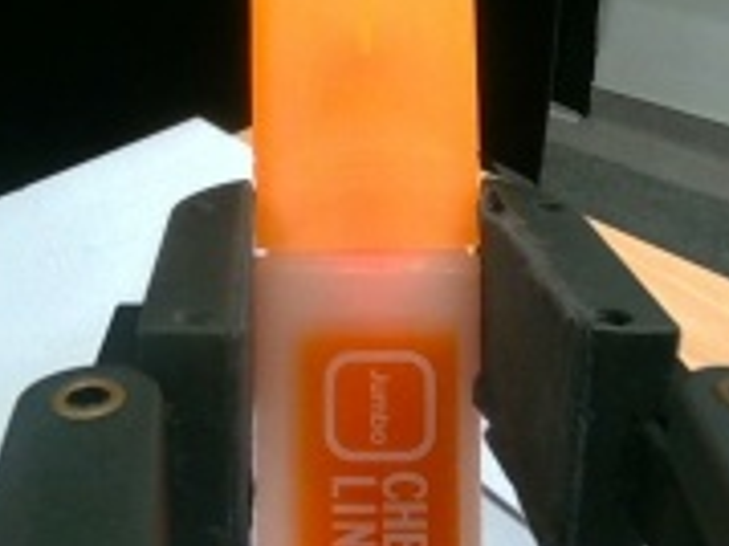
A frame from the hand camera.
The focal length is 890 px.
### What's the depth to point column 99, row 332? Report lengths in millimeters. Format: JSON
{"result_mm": 389}

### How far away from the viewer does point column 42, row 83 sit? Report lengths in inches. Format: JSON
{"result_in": 36.4}

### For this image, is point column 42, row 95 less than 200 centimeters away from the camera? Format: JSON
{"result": true}

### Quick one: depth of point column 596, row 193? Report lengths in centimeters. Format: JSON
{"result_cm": 175.4}

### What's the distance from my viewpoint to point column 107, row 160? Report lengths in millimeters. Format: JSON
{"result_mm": 517}

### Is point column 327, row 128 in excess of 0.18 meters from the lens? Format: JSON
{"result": false}

